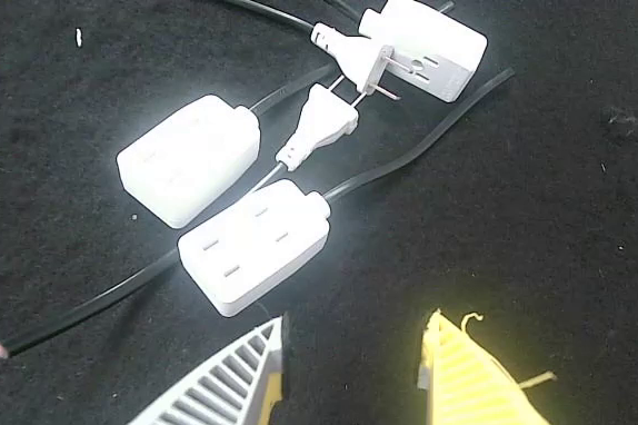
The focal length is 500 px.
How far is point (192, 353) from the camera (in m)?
0.174
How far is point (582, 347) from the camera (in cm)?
20.5
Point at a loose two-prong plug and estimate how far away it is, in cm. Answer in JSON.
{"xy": [350, 55], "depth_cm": 22.5}
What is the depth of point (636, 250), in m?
0.231
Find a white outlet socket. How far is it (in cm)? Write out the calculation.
Pixel: (253, 244)
Edges: (195, 284), (324, 198)
Span in the image = sqrt((324 - 195)^2 + (284 - 198)^2) = 155 px
Real span: about 5.7 cm
Distance from the camera = focal length * real span / span in the image = 500 * 5.7 / 155 = 18.4 cm
